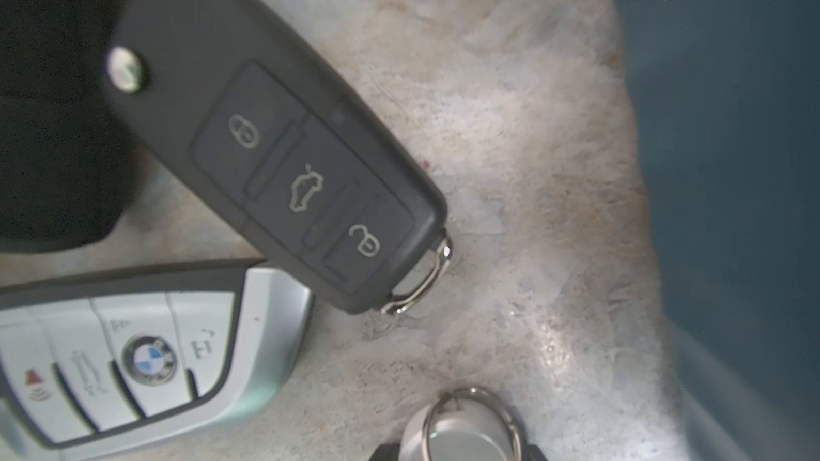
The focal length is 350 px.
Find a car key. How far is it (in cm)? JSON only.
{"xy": [124, 359], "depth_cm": 7.4}
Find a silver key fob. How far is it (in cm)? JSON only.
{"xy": [469, 435], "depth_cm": 8.1}
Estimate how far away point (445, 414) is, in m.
0.082
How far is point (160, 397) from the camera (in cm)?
7.5
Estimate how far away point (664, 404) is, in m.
0.090
